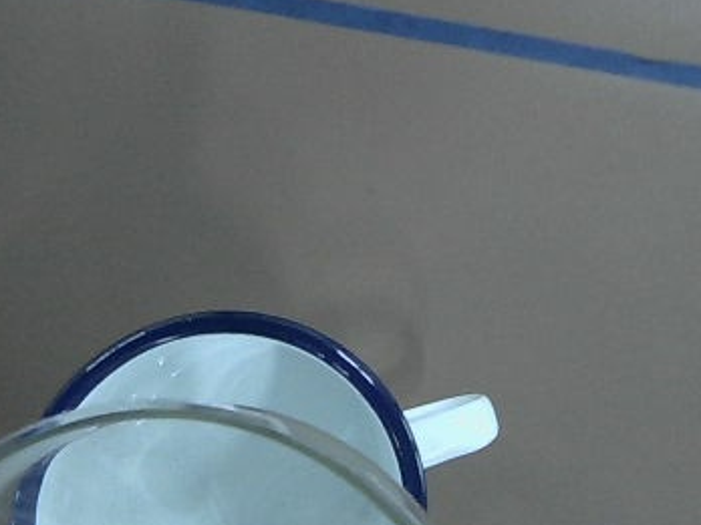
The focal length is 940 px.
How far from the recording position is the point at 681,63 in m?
0.37

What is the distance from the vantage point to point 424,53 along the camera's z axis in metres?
0.37

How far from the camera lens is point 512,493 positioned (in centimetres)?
35.6

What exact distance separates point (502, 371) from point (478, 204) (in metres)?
0.07

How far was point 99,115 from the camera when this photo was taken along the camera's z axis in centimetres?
36.5

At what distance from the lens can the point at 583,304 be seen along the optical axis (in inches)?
14.22

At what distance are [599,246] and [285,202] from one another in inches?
4.88

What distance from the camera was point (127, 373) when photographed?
0.870 feet

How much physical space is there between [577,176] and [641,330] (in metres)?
0.07

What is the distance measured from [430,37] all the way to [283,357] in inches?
6.43

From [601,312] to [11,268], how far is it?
0.738 feet

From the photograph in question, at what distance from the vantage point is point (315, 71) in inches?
14.43

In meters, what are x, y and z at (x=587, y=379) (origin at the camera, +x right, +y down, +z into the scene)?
(0.092, 0.045, 0.359)

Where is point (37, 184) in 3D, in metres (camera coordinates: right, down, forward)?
(-0.117, -0.030, 0.363)

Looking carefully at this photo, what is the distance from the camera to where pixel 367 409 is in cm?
26.0

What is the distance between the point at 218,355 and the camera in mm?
265

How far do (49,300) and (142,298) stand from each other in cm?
3.4

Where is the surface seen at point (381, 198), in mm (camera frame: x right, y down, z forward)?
(12, -25, 364)
